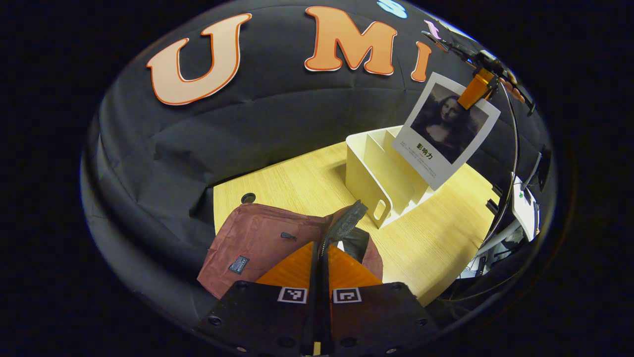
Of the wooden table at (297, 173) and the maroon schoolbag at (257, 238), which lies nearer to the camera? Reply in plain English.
the maroon schoolbag

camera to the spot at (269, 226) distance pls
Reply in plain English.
331 mm or so.

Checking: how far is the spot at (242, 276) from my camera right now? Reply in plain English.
231 mm or so.

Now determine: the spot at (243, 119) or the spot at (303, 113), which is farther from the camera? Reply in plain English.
It would be the spot at (303, 113).

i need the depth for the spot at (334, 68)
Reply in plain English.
About 355 mm from the camera.

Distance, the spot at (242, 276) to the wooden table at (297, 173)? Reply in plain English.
Around 446 mm, point to point.

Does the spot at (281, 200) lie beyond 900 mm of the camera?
nope

